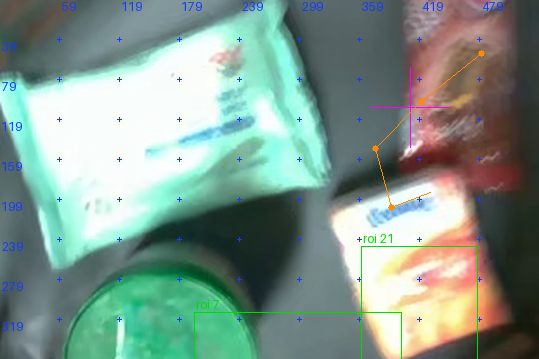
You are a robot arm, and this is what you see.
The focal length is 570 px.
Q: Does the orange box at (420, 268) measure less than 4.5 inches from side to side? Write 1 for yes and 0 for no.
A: 1
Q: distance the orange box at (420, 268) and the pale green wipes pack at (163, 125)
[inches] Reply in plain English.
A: Estimated: 4.8 inches.
